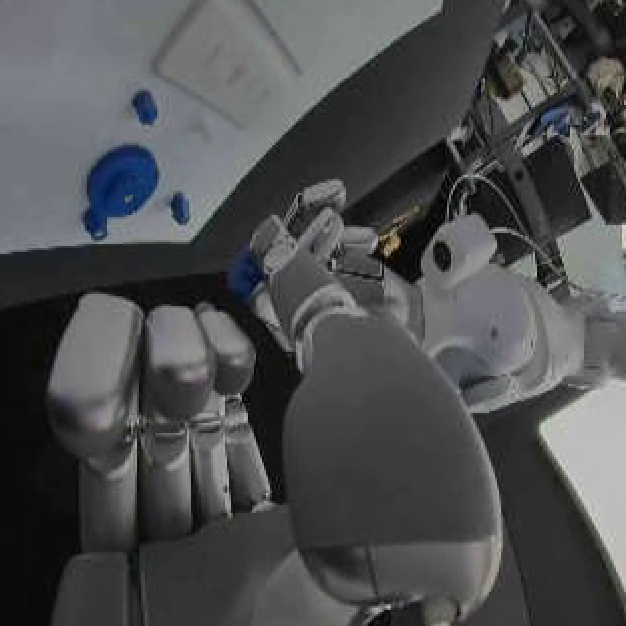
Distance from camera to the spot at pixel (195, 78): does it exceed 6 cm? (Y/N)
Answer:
Y
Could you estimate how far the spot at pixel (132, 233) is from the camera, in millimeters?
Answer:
around 239 mm
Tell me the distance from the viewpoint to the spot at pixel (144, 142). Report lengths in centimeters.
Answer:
around 16.4 cm
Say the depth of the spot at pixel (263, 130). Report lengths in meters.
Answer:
around 0.243 m
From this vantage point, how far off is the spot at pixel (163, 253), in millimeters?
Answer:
around 328 mm
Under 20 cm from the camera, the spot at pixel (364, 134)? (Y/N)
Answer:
N
